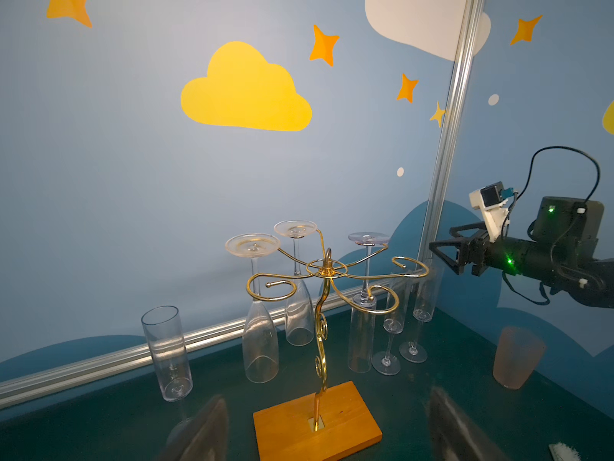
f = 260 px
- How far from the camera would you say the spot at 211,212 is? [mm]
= 546
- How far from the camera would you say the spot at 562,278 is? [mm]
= 334
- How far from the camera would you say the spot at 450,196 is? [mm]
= 765
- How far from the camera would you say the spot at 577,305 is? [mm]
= 520
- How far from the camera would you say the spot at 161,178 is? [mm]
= 491
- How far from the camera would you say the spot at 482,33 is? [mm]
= 652
